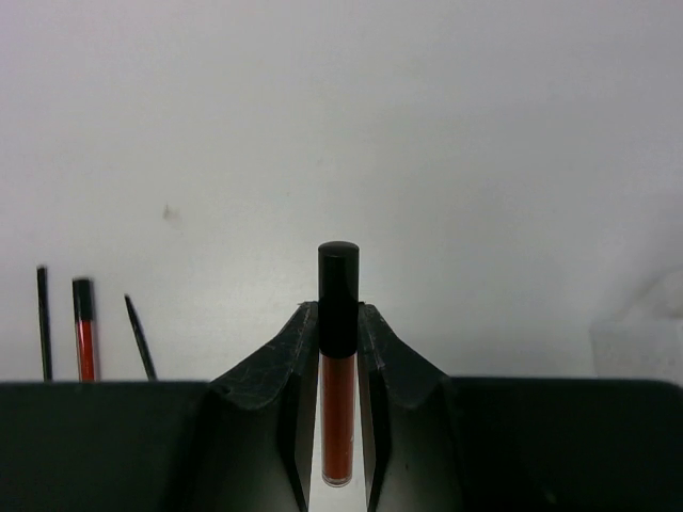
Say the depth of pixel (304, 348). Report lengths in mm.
101mm
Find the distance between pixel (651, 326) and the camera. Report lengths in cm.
32.3cm
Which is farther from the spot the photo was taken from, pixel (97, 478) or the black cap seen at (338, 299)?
the black cap seen at (338, 299)
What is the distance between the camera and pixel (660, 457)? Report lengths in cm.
3.0cm
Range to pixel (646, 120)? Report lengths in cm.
35.2cm
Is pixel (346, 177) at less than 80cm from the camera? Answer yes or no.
yes
